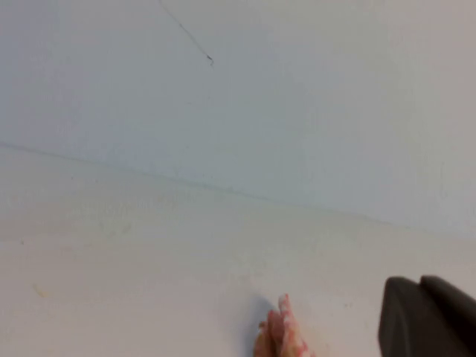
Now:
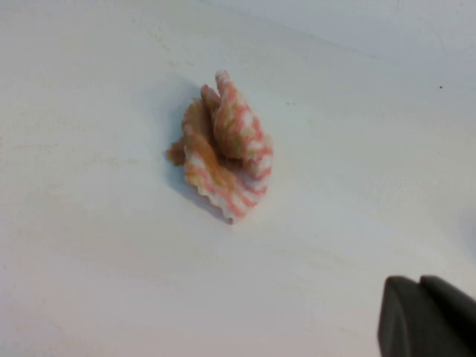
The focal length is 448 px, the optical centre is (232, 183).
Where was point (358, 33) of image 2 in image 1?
[409, 213]
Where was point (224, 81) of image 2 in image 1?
[285, 320]
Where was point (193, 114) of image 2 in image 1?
[261, 346]
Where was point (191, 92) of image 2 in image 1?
[260, 306]
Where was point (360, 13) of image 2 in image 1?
[407, 198]
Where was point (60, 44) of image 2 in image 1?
[157, 273]
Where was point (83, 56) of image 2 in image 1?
[174, 283]
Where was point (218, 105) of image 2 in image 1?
[281, 338]
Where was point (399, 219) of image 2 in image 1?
out of view
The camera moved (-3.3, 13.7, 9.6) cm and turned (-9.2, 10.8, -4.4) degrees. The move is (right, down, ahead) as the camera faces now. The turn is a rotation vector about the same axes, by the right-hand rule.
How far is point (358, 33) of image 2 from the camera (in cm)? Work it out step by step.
Match in image 1: (409, 213)
Lens distortion: small
Corrected for the turn = (409, 213) rotated by (9.2, -10.8, 4.4) degrees = (317, 151)
Parallax in y = 151 - 33 = 118 px
Pixels from centre = 151 - 183 = -32 px
Depth = (focal length * move down - pixels from centre * move ahead) / parallax = (448 * 13.7 - (-32) * 9.6) / 118 = (6137.6 - (-307.2)) / 118 = 6444.8 / 118 = 54.6 cm
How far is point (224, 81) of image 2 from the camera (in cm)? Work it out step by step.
Match in image 1: (285, 320)
Lens distortion: small
Corrected for the turn = (285, 320) rotated by (9.2, -10.8, 4.4) degrees = (192, 244)
Parallax in y = 244 - 81 = 163 px
Pixels from centre = 244 - 183 = 61 px
Depth = (focal length * move down - pixels from centre * move ahead) / parallax = (448 * 13.7 - 61 * 9.6) / 163 = (6137.6 - 585.6) / 163 = 5552 / 163 = 34.1 cm
